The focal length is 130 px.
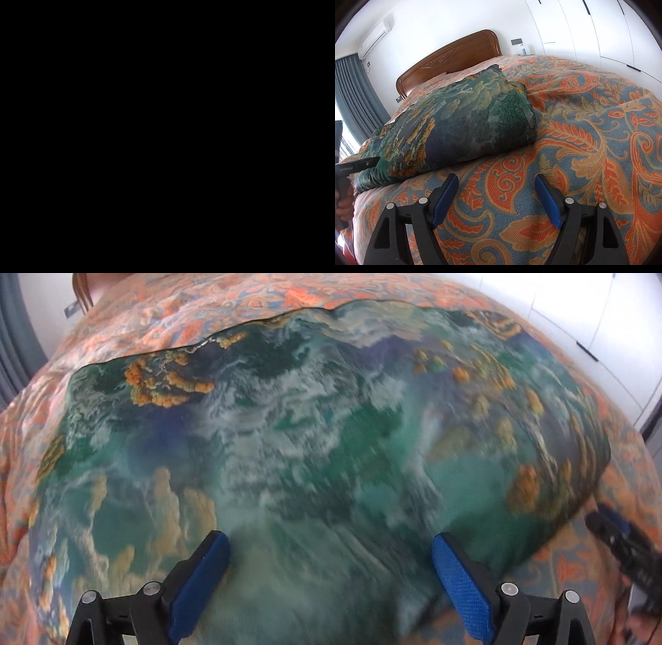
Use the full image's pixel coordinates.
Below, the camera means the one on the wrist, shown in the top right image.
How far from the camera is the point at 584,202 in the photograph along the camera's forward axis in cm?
7.4

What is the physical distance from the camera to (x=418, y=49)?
1.308m

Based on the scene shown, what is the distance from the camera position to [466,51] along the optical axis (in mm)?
1442

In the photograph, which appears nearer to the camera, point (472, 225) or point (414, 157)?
point (472, 225)

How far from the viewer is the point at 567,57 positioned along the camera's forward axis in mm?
1182

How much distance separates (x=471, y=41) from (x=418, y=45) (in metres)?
0.884

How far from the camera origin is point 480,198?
10.4 cm

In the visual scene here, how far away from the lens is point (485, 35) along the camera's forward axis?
53.57 inches

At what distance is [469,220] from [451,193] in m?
0.028

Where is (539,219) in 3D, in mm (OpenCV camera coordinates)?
(33, 60, 78)

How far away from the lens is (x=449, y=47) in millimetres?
1367

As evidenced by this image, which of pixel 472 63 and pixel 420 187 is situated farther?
pixel 472 63

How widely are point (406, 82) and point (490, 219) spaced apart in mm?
2223

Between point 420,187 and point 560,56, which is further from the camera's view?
point 560,56

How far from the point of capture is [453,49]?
1393 mm

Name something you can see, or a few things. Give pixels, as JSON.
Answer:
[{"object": "bedspread", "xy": [590, 142]}]

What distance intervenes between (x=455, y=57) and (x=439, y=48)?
316 mm

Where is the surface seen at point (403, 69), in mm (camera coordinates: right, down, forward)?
(-1553, -1199, 1418)
